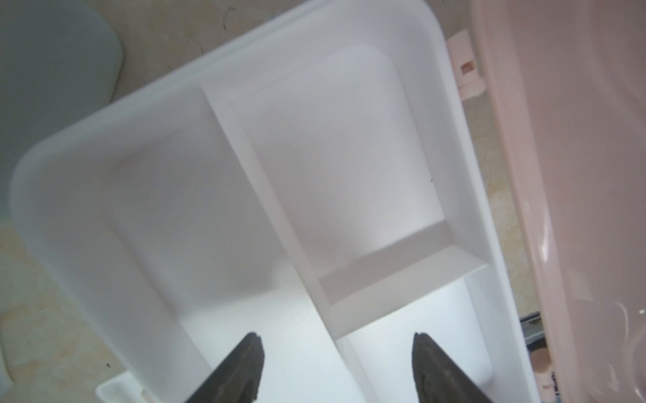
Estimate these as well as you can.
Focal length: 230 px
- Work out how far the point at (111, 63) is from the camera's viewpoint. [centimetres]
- I'd say 17.2 cm.
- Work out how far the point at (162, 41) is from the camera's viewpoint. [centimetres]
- I'd say 17.3 cm.
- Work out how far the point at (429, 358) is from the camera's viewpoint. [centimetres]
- I'd say 7.7 cm.
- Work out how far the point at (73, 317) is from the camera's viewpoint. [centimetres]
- I'd say 20.9 cm.
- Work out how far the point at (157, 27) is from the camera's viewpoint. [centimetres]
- I'd say 17.1 cm.
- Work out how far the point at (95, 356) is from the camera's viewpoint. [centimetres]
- I'd say 21.9 cm.
